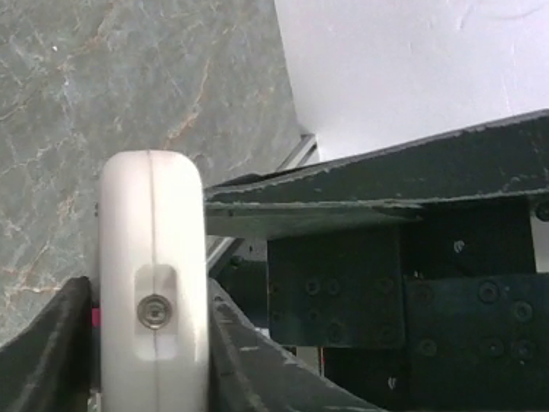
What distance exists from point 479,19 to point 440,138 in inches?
23.21

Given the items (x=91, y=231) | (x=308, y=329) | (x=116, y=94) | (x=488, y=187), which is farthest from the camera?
(x=116, y=94)

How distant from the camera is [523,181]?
0.174 meters

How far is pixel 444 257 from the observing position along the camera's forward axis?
200mm

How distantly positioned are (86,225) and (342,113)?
463 millimetres

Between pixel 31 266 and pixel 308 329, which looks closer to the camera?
pixel 308 329

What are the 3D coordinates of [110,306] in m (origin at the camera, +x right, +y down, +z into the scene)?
(-0.026, 0.016, 0.098)

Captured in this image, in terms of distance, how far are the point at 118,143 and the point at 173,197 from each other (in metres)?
0.363

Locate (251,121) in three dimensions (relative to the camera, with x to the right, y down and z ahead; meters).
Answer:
(-0.026, -0.088, 0.672)

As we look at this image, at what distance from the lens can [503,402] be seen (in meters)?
0.182

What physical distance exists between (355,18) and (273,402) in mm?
720

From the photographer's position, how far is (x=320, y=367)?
0.691 ft

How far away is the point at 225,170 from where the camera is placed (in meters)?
0.611

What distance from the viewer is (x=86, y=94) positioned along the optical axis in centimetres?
41.9

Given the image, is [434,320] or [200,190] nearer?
[200,190]

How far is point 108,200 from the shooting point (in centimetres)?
10.3

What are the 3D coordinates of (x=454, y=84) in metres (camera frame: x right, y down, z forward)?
(0.195, -0.136, 0.757)

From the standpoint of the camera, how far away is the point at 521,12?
2.311ft

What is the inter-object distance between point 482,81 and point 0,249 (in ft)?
1.891

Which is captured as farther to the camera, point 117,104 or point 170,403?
point 117,104

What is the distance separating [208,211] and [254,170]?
1.658 feet

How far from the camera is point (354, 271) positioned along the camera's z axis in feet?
0.675

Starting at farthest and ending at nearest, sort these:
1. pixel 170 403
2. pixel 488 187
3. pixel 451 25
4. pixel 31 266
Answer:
1. pixel 451 25
2. pixel 31 266
3. pixel 488 187
4. pixel 170 403
